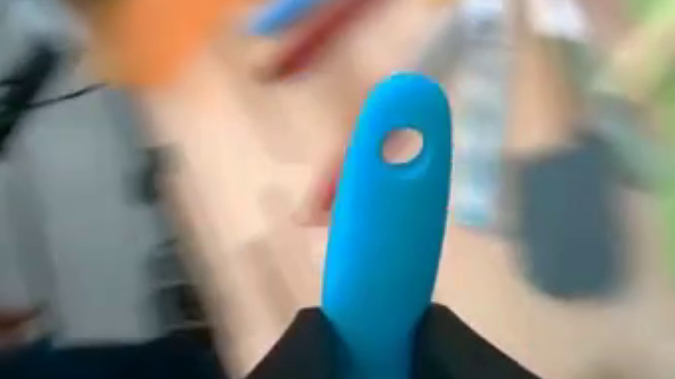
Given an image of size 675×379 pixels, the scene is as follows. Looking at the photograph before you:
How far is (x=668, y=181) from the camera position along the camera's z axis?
35.6 cm

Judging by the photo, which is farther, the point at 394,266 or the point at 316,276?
the point at 316,276

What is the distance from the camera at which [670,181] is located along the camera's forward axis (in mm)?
355

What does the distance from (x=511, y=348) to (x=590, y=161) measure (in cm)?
11.9

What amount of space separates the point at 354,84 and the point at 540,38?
0.481 ft

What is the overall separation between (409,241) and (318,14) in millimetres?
464

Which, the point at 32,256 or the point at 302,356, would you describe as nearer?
the point at 302,356

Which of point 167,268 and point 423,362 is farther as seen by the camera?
point 167,268

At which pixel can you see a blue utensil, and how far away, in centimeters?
(382,260), 9.8 centimeters

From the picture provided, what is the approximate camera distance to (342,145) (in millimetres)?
502

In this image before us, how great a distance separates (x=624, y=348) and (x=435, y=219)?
0.979 feet

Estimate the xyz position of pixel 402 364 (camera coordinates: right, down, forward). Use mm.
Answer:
(10, 28, 103)

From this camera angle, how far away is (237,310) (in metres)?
0.535

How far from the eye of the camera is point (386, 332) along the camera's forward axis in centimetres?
10.0

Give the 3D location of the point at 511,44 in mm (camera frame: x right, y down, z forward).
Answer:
(114, -95, 433)

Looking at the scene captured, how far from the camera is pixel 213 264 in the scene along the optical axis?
0.564 meters

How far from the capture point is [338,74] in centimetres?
52.1

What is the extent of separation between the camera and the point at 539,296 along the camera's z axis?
1.260 feet
